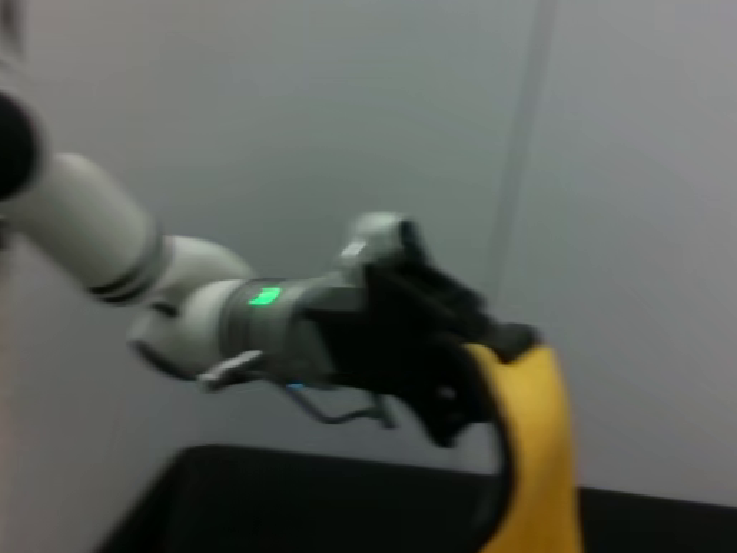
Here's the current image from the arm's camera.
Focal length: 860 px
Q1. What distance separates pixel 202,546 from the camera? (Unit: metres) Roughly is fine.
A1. 0.66 m

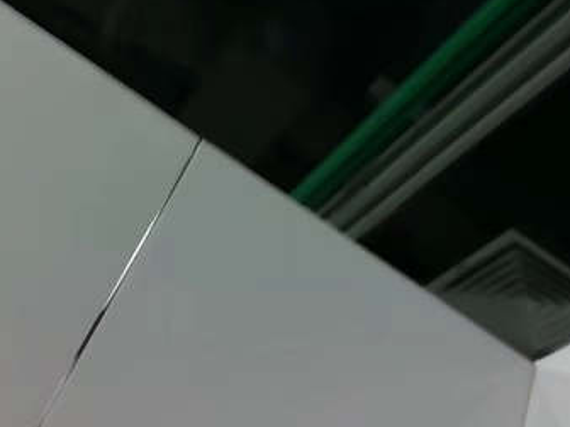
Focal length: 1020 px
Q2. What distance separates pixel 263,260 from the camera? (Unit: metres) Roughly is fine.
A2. 0.93 m

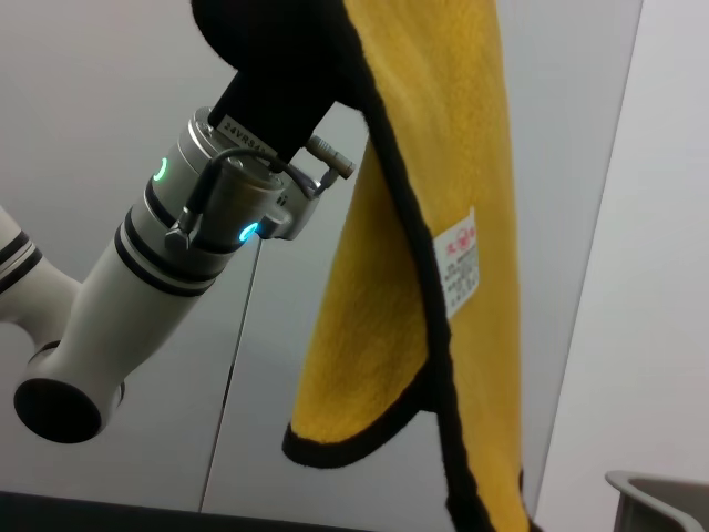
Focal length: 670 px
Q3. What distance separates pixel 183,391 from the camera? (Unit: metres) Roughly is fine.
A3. 0.67 m

